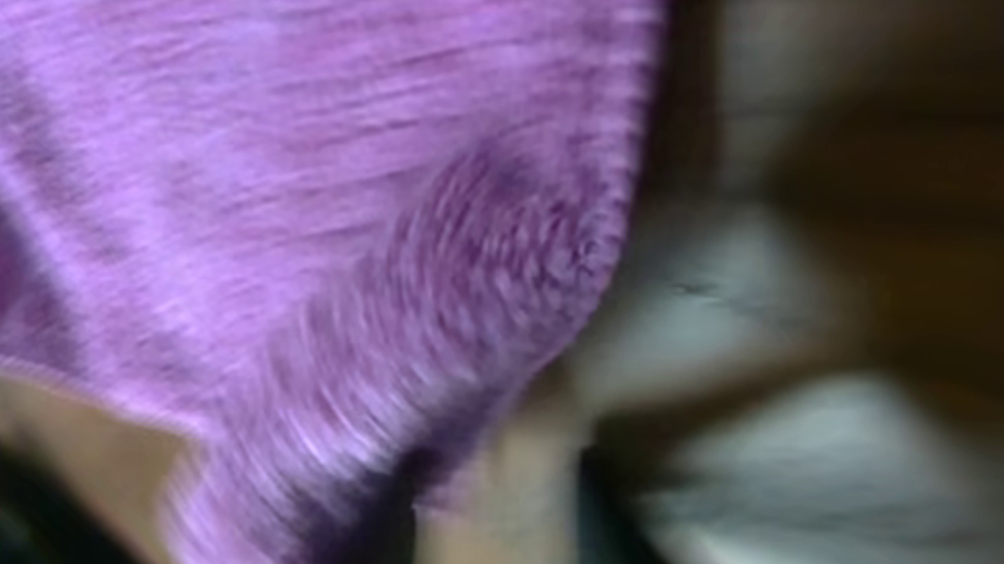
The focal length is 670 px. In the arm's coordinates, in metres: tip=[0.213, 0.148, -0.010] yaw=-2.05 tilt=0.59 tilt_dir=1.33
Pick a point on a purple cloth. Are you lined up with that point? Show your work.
Purple cloth: at (238, 108)
Where the gripper would land: (516, 461)
Error right in the picture ≈ -0.049 m
Error up in the picture ≈ 0.045 m
Picture right, in the arm's axes = (cos(yaw), sin(yaw)) = (cos(-2.05), sin(-2.05)) = (-0.461, -0.887)
Picture up, in the arm's axes = (-sin(yaw), cos(yaw)) = (0.887, -0.461)
Move = error right · picture right + error up · picture up = -0.049 · (-0.461, -0.887) + 0.045 · (0.887, -0.461) = (0.063, 0.023) m
Target = tip + move = (0.213, 0.148) + (0.063, 0.023) = (0.276, 0.171) m
Distance to move = √(0.063² + 0.023²) = 0.067 m
Lined up (within 0.02 m)? 0.067 ≥ 0.02, so no
